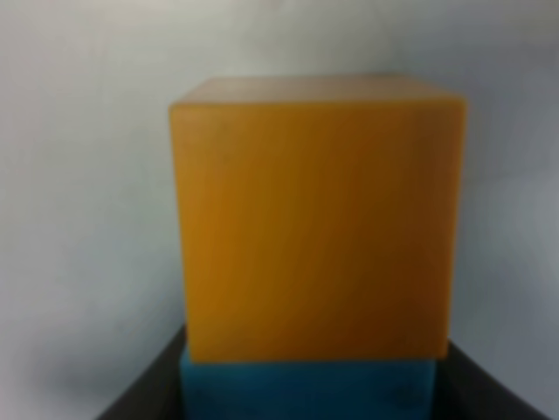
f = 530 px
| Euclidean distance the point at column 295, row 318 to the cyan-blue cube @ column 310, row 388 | 1.5cm. |
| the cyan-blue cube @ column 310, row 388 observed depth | 9.0cm. |
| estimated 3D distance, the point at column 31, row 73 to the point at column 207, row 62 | 3.4cm. |
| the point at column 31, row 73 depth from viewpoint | 10.3cm. |
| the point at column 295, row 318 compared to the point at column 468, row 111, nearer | The point at column 295, row 318. |
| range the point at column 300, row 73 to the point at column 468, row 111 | 3.5cm. |
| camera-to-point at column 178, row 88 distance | 10.6cm. |
